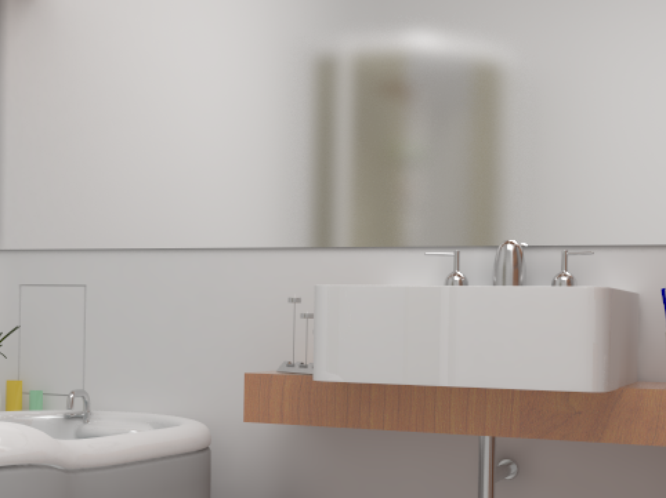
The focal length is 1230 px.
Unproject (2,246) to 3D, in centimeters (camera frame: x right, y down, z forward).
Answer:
(-102, -1, 372)

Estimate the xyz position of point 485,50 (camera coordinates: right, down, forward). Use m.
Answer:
(0.39, -0.51, 3.22)

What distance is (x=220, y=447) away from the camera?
3432 mm

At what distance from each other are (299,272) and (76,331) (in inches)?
29.1

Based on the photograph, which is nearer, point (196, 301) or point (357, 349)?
point (357, 349)

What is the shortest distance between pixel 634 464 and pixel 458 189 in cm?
82

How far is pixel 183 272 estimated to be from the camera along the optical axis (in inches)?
138

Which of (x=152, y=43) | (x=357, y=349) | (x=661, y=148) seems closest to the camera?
(x=357, y=349)

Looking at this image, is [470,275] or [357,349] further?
[470,275]

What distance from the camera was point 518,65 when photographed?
319cm

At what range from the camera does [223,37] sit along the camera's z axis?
11.5 feet

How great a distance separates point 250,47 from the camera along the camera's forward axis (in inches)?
136

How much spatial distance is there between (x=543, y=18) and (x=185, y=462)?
1.43 metres

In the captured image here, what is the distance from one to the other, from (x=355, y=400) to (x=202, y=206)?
2.82 feet

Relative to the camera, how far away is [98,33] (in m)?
3.64

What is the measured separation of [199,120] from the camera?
3505 millimetres

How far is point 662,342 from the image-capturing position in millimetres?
3031

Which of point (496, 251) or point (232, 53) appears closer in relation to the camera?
point (496, 251)

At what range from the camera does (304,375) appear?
297 centimetres

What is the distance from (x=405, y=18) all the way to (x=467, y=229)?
0.59 m

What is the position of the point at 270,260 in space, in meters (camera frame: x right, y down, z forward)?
(-0.18, 0.03, 3.41)

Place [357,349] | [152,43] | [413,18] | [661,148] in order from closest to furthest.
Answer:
[357,349] < [661,148] < [413,18] < [152,43]

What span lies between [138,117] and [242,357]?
773 millimetres
